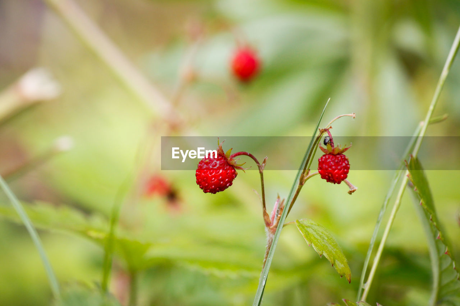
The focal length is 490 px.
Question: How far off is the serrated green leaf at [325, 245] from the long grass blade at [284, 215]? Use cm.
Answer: 1.5 cm

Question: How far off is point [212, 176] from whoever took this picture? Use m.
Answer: 0.154 m

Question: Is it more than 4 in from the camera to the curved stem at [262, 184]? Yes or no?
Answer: Yes

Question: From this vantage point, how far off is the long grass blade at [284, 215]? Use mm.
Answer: 149 mm

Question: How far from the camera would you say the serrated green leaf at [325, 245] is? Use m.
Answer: 0.145 m

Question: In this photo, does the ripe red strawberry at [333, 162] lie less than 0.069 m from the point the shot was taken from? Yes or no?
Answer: No

